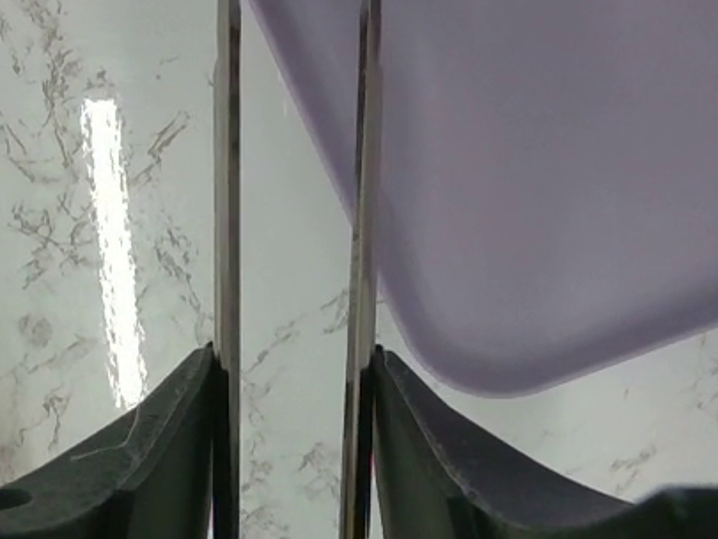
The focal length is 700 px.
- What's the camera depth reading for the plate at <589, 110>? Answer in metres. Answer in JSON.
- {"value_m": 0.217}
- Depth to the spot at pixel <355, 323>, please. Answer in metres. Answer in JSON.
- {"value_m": 0.240}
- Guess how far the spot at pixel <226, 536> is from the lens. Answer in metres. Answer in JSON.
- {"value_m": 0.130}
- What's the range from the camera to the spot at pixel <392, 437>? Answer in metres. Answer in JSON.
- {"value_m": 0.112}
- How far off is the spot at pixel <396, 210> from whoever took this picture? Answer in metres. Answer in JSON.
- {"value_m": 0.226}
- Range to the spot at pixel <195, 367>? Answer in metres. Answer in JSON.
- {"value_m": 0.130}
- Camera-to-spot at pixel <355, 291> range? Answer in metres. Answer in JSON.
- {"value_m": 0.235}
